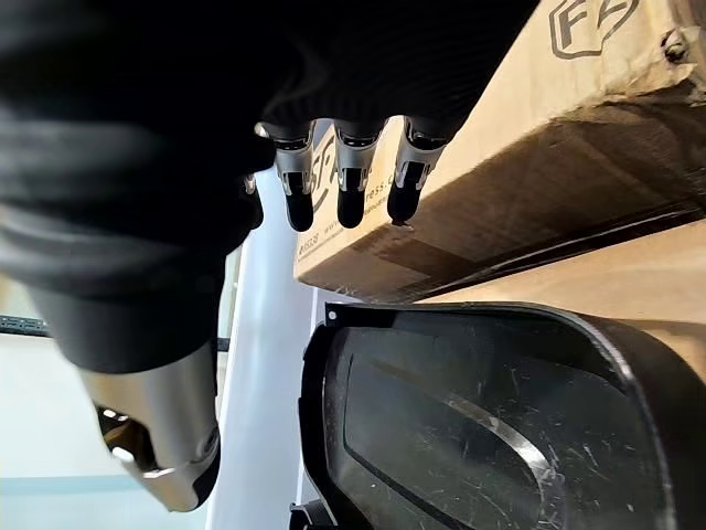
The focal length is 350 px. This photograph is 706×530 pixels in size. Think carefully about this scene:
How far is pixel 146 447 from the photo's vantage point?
7.7 centimetres

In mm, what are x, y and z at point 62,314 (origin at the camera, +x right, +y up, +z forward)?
(-44, -5, 56)

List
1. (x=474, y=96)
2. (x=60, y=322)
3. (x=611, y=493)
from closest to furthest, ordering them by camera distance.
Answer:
(x=60, y=322) < (x=474, y=96) < (x=611, y=493)

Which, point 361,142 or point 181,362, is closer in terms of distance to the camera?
point 181,362

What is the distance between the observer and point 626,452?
11.9cm

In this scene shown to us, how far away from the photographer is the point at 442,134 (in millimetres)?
98

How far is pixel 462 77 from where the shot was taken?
69 millimetres

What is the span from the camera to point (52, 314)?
2.20 inches

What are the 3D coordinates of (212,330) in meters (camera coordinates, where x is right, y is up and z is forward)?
(-0.025, -0.010, 0.071)

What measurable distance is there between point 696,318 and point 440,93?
12.7cm

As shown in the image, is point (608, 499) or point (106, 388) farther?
point (608, 499)

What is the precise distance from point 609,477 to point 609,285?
7.5cm

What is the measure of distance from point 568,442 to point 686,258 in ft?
0.265

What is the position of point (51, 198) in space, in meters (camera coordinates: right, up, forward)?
(-0.038, 0.011, 0.046)

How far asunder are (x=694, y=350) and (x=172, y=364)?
0.163m

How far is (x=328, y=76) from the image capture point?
64 mm

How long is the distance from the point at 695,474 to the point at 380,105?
4.46 inches

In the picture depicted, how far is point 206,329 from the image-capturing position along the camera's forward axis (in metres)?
0.069

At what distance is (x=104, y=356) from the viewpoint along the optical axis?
6.1 cm

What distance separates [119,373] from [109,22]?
0.054 meters

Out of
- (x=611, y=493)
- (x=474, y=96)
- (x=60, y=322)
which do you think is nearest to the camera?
(x=60, y=322)

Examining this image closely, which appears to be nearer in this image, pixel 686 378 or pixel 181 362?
pixel 181 362

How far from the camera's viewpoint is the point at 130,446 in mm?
76
